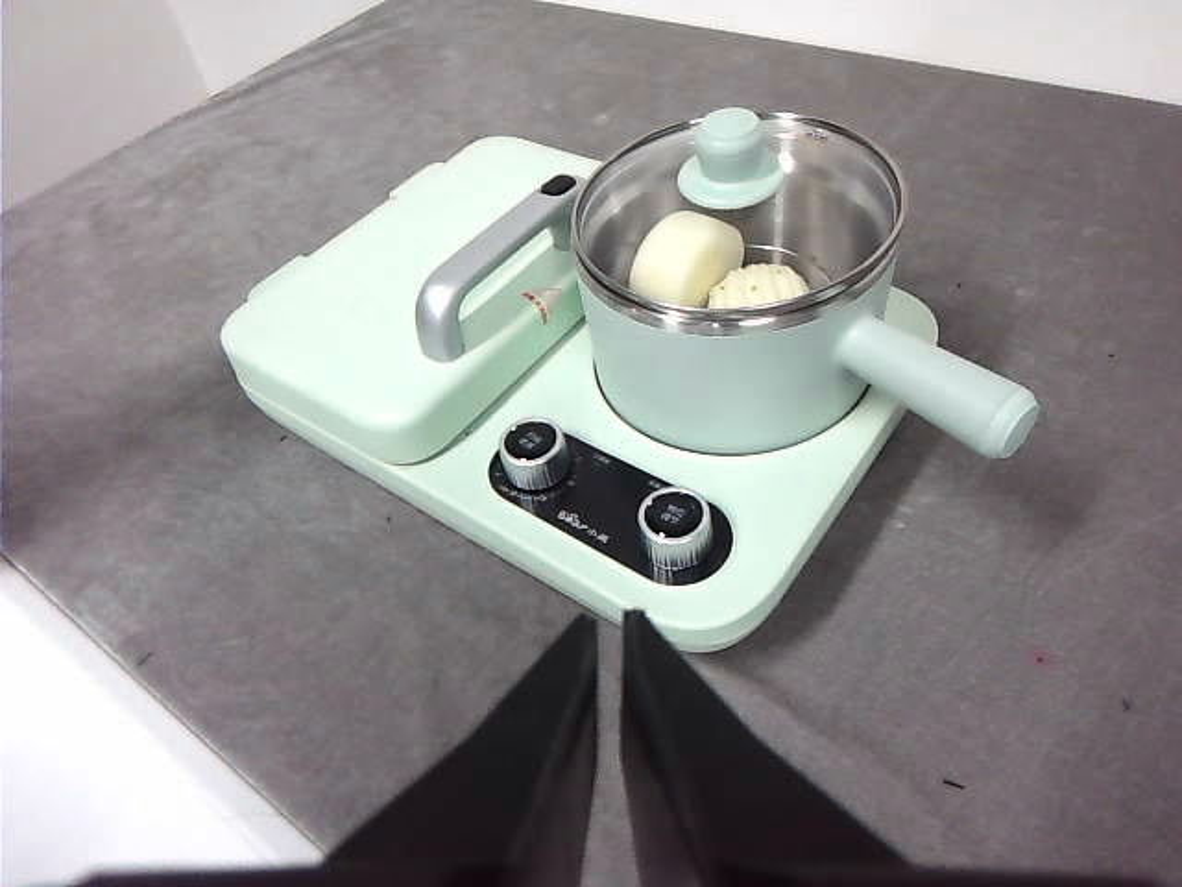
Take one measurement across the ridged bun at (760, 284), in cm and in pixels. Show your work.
Real size ≈ 4.5 cm
Opposite edges: (709, 293), (802, 278)
Apparent size = √((802 - 709)² + (293 - 278)²) = 94 px
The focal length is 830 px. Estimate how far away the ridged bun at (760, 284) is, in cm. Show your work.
Distance from the camera = focal length × real size / apparent size = 830 × 4.5 / 94 = 39.7 cm
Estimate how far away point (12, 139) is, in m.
1.306
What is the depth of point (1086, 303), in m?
0.533
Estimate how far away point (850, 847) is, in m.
0.068
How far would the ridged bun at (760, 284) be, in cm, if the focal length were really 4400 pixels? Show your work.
Distance from the camera = focal length × real size / apparent size = 4400 × 4.5 / 94 = 210.6 cm
